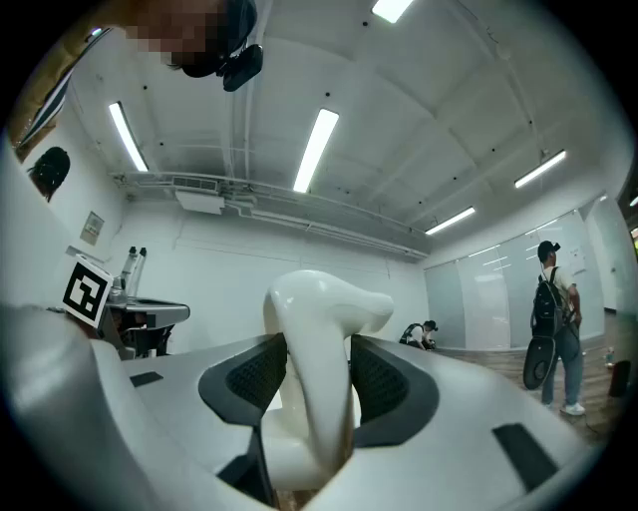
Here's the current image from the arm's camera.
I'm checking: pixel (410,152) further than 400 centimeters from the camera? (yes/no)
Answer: no
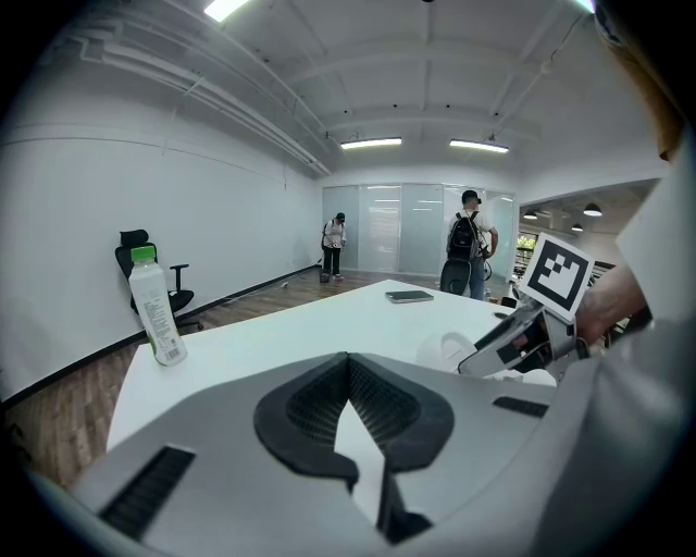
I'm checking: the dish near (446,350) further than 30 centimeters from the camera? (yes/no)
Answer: no
